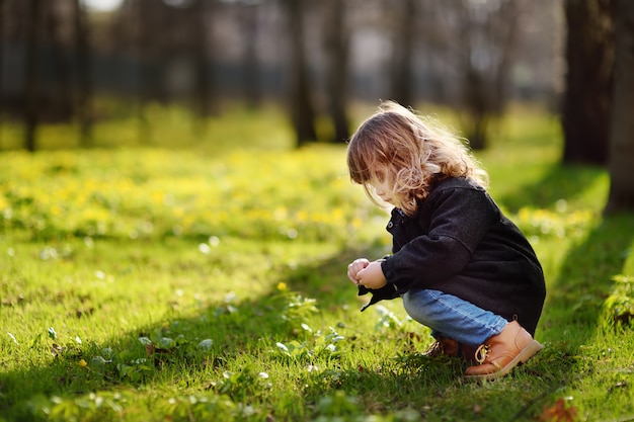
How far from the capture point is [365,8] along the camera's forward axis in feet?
96.8

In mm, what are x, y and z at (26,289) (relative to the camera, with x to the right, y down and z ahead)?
(-2050, 558, 4898)

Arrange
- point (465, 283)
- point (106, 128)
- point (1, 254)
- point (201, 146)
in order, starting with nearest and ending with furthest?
point (465, 283)
point (1, 254)
point (201, 146)
point (106, 128)

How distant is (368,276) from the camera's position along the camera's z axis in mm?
3330

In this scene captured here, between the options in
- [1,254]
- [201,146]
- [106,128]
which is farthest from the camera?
[106,128]

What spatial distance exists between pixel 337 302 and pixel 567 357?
6.26 ft

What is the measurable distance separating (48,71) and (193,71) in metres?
8.08

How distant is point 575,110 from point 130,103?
28.2m

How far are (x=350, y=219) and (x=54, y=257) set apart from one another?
3644 millimetres

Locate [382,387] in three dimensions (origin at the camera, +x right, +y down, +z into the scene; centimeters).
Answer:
(30, 82, 321)

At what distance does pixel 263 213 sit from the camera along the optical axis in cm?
841

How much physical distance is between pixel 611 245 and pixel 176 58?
3407 centimetres

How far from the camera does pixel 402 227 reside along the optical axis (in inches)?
139

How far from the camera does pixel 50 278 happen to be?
5.23 metres

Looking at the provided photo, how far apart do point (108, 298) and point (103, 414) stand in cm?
226

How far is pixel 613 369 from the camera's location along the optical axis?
3.28 meters

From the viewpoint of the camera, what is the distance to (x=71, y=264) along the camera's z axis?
5824 mm

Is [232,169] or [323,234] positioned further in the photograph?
[232,169]

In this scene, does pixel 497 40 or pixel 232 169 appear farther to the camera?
pixel 497 40

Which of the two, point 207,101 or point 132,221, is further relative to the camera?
point 207,101

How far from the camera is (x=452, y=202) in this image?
3.25 metres

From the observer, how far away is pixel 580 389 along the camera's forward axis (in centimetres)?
307

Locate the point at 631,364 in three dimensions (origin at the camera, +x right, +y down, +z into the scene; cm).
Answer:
(152, 74, 335)
